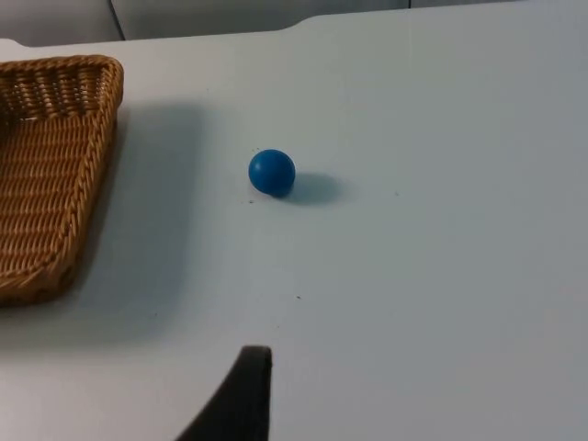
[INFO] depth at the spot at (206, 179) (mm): 557
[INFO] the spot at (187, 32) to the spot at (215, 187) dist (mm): 385
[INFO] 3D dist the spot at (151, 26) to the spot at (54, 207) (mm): 398
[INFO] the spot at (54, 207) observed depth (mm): 541
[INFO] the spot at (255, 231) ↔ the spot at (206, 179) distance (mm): 89
